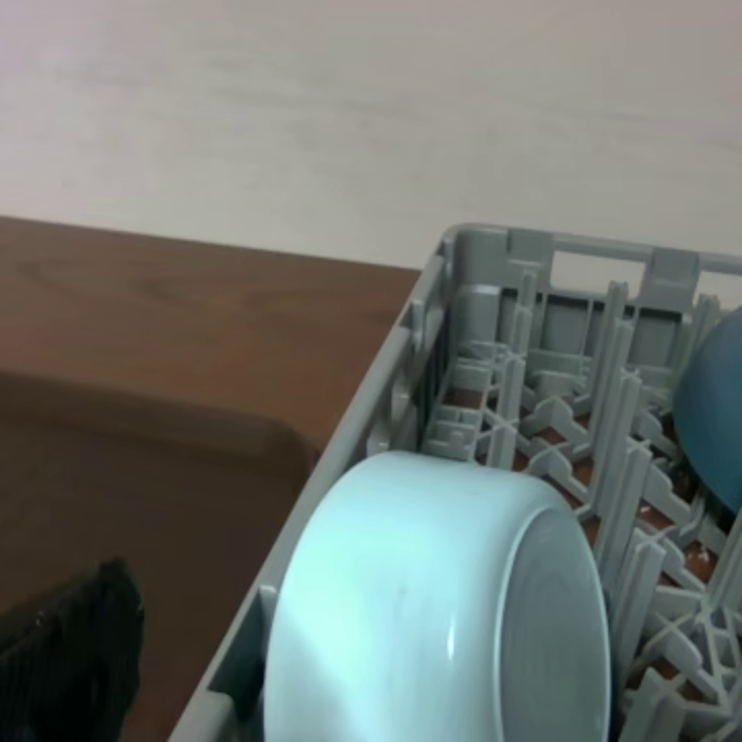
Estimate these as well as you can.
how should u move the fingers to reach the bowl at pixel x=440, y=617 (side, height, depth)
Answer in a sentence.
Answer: The gripper-frame move from the fingertips to the bowl is 3 millimetres to the left, 38 millimetres down and 38 millimetres forward.
